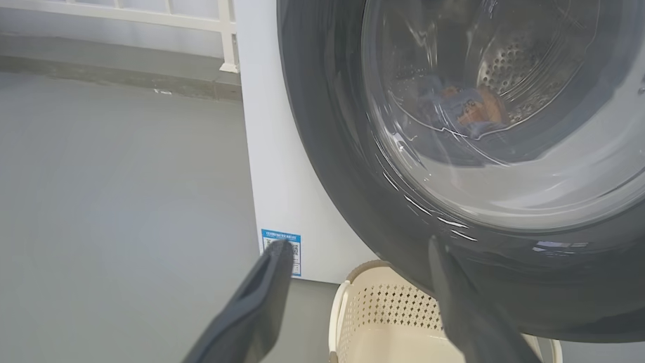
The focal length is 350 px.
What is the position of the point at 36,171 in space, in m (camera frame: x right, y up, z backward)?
(-0.675, 0.024, -0.900)

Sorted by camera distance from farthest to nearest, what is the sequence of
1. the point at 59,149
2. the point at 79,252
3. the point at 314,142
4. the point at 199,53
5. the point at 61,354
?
the point at 199,53
the point at 59,149
the point at 79,252
the point at 61,354
the point at 314,142

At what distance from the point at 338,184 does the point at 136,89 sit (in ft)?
3.814

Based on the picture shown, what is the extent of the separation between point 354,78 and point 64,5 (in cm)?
134.9

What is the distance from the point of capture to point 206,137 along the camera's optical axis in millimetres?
1066

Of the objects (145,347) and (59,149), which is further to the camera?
(59,149)

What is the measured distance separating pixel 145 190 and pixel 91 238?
16.2 centimetres

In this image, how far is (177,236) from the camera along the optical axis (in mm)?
741

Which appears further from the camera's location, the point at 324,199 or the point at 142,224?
the point at 142,224

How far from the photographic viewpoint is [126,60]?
4.221 feet

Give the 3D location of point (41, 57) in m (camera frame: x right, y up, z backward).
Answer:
(-0.951, 0.423, -1.287)

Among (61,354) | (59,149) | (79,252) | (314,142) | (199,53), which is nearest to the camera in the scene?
(314,142)

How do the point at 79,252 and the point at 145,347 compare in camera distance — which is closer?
the point at 145,347

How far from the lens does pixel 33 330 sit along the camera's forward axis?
0.573m

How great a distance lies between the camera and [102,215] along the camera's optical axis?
2.568 ft

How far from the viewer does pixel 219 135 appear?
1086 mm

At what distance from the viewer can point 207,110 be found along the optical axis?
120.8 cm

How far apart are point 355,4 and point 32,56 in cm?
139.3

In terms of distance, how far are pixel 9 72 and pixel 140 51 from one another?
47.5 cm

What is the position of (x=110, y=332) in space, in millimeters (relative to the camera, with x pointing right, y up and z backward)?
(-326, -234, -573)

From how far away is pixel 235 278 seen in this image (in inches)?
25.87

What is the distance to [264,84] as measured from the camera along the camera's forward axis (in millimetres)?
444

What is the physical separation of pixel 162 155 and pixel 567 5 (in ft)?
3.096
